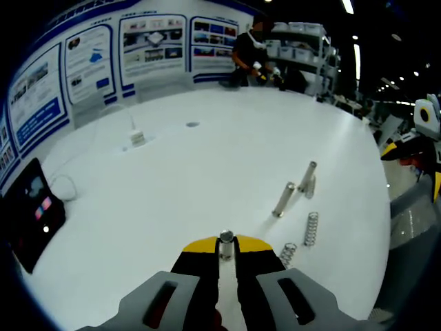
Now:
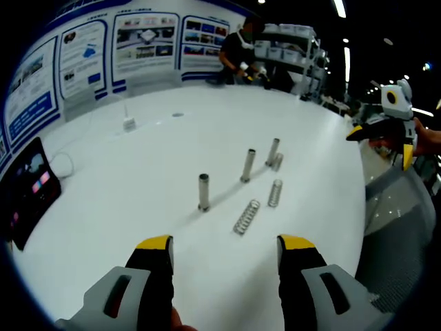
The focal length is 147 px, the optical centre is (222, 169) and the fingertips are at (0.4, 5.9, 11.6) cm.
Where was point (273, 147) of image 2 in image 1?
[308, 172]
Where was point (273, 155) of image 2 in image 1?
[307, 180]
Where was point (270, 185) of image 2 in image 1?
[305, 219]
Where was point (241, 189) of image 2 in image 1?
[274, 225]
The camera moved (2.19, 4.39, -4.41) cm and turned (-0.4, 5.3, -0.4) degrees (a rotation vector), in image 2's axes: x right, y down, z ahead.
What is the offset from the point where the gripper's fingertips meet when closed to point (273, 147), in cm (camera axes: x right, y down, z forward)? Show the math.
In image 1: (308, 172)
Lens distortion: too large to triangulate
Depth ≈ 25.6 cm
Right of the camera ≈ 9.3 cm
Down from the camera ≈ -4.0 cm
From the fingertips = (right, down, depth) - fingertips = (9.3, -4.0, 25.6) - (0.4, 5.9, 11.6) = (8.9, -9.9, 14.0) cm
Between the fingers? no
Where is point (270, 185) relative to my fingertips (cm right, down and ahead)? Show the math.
In image 1: (305, 219)
Lens distortion: too large to triangulate
Depth ≈ 23.9 cm
Right of the camera ≈ 8.1 cm
Down from the camera ≈ 2.8 cm
From the fingertips = (right, down, depth) - fingertips = (8.1, 2.8, 23.9) - (0.4, 5.9, 11.6) = (7.7, -3.1, 12.3) cm
Between the fingers? no
